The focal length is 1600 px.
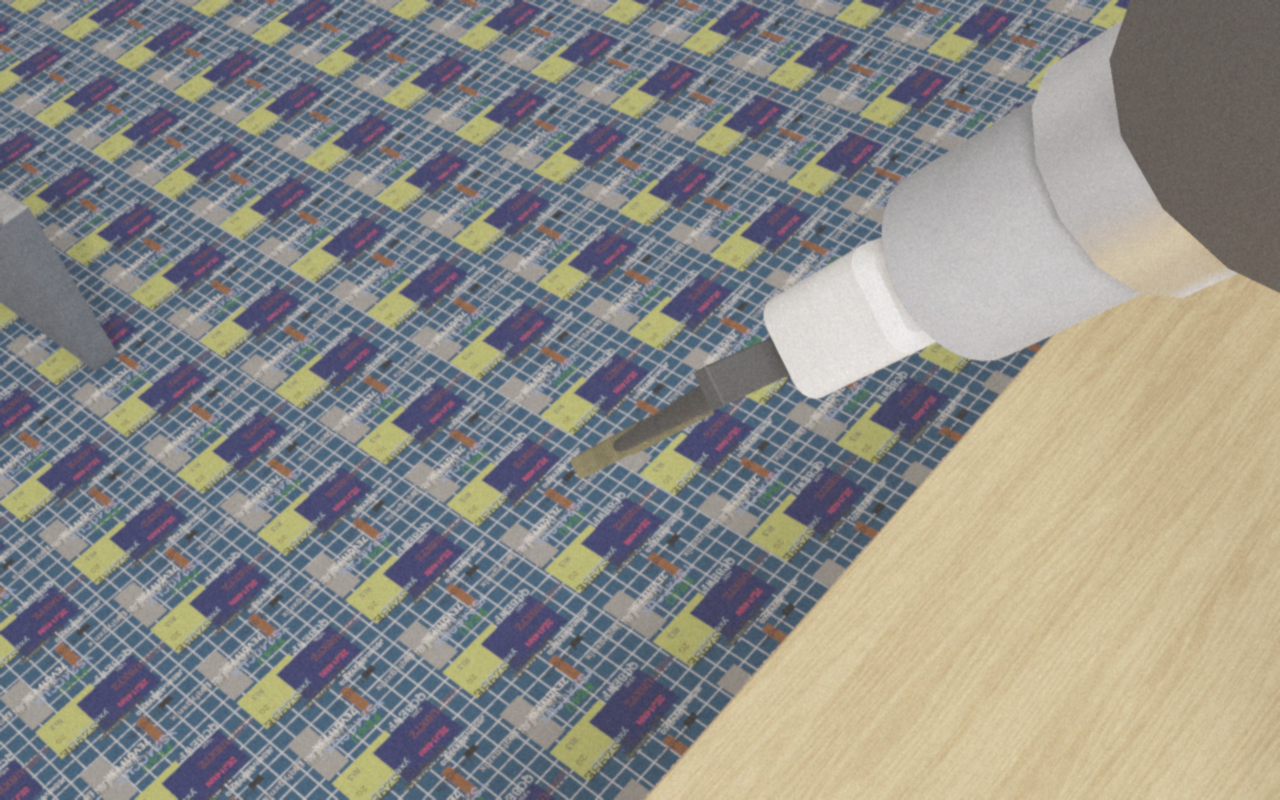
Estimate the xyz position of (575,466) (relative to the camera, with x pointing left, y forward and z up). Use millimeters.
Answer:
(21, 520, -22)

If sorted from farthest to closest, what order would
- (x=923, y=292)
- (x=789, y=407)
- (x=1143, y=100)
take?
(x=789, y=407), (x=923, y=292), (x=1143, y=100)

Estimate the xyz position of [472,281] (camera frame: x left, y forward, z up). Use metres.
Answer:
(0.214, 2.047, 0.152)

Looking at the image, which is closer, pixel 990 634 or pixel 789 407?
pixel 990 634

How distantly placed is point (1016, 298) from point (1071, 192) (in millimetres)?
36

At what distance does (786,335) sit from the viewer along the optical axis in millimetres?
408

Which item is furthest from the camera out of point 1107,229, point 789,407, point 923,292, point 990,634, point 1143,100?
point 789,407

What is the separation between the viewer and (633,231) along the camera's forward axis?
81.01 inches

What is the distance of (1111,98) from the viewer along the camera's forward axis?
0.32 meters

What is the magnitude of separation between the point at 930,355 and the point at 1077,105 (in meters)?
1.53

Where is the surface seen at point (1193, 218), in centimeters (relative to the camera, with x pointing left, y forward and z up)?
(-10.8, 31.2, 3.5)

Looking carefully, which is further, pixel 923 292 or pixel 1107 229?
pixel 923 292

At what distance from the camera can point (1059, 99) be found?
1.093 feet

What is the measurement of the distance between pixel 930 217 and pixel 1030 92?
6.007 ft

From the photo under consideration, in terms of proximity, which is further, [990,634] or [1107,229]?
[990,634]

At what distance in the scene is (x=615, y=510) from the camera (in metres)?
1.76

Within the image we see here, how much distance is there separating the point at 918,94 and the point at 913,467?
636mm

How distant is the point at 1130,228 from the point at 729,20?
206.2cm

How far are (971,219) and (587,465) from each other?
0.19m

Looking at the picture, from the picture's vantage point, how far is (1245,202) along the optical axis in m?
0.30

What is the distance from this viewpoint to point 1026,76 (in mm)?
2129

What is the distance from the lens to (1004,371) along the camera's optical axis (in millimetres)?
1801

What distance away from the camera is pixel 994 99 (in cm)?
210.9
